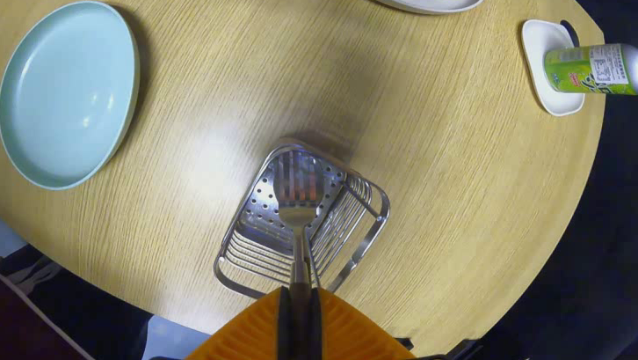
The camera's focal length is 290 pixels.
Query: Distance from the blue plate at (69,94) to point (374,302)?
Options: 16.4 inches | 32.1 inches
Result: 16.4 inches
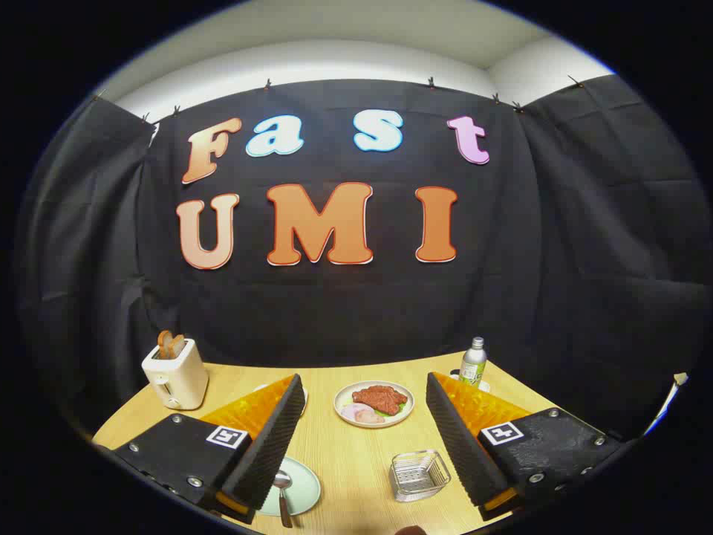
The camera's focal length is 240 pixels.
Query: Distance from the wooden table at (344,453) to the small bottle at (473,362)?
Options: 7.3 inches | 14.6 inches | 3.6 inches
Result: 14.6 inches
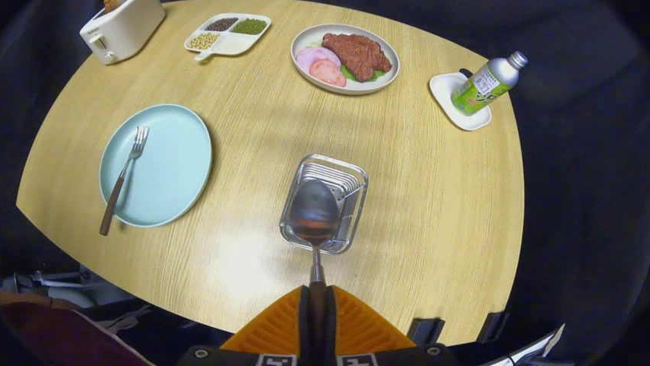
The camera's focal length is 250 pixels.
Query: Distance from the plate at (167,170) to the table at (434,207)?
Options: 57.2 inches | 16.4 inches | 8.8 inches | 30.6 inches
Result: 16.4 inches
